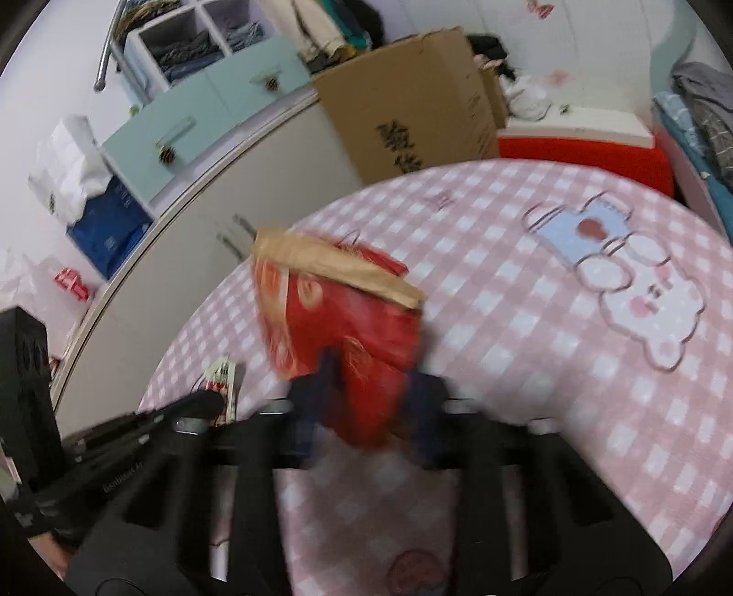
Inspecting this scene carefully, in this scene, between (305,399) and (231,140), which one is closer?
(305,399)

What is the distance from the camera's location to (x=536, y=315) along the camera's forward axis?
12.2 centimetres

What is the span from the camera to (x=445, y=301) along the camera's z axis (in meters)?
0.152

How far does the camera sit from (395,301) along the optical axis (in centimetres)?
9.7

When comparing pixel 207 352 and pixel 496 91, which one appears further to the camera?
pixel 496 91

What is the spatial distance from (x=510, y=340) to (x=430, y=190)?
0.499 feet

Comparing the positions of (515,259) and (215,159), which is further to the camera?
(215,159)

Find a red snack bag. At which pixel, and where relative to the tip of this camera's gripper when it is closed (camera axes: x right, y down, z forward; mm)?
(348, 339), offset (-9, -14, -22)

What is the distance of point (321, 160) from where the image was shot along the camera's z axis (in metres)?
0.880

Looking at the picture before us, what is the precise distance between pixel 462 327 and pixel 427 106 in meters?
0.728

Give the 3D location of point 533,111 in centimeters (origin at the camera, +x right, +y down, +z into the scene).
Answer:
(66.7, -68.7, 84.0)

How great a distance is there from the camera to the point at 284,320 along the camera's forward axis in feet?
0.404

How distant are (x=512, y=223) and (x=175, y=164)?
2.694ft

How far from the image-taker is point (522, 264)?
5.67 inches

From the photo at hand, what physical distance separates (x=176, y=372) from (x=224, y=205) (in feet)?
1.857

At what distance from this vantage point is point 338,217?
0.860 feet

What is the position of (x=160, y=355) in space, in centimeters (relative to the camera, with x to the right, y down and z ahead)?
(-54.1, 19.0, 57.3)

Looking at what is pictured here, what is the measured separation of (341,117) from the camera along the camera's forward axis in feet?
2.678
